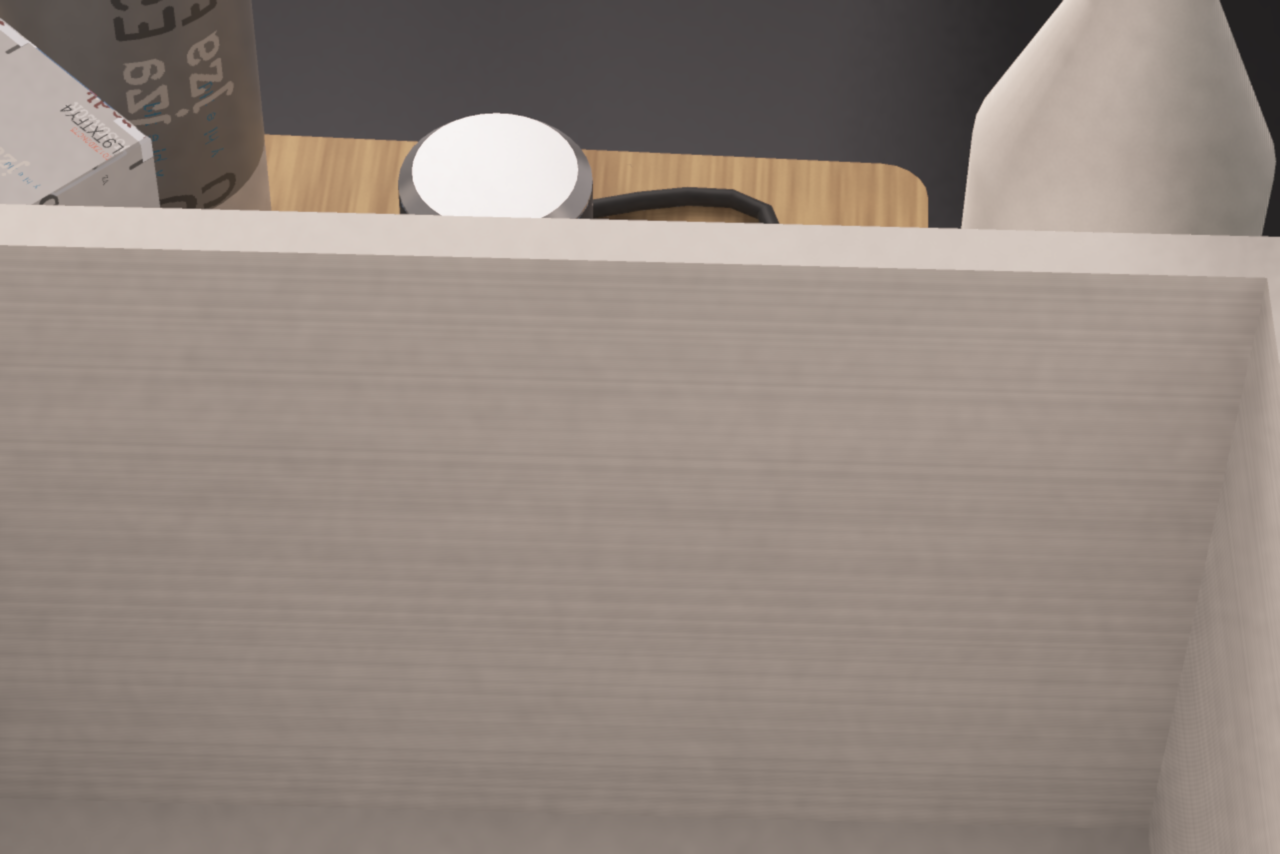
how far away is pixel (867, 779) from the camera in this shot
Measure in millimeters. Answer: 906
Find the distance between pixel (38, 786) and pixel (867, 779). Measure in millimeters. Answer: 228
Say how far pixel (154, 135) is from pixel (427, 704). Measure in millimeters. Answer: 213
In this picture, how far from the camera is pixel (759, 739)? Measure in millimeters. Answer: 894
